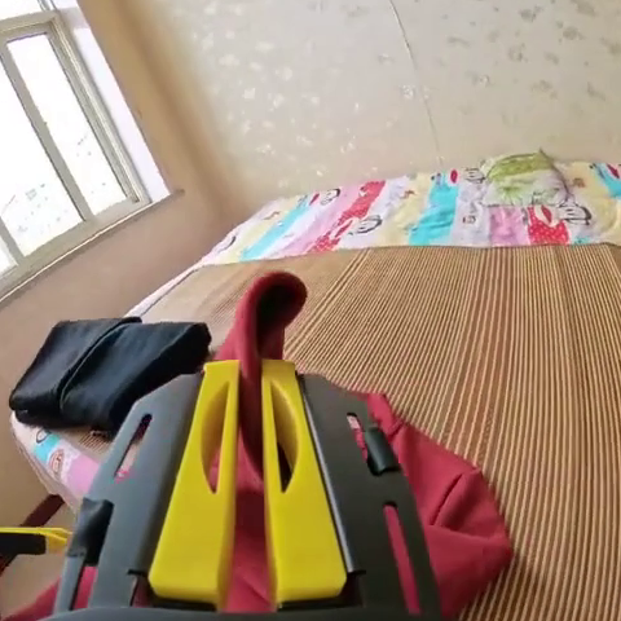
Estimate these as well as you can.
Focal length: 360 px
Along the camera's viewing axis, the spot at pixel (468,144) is 1651 millimeters out.
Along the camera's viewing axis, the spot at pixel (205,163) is 2385 millimeters out.
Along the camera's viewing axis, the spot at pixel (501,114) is 1500 millimeters out.
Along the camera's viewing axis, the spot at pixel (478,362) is 633 millimeters out.
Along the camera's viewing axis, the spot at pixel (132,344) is 867 millimeters out.
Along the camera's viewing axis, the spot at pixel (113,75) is 1877 millimeters out.
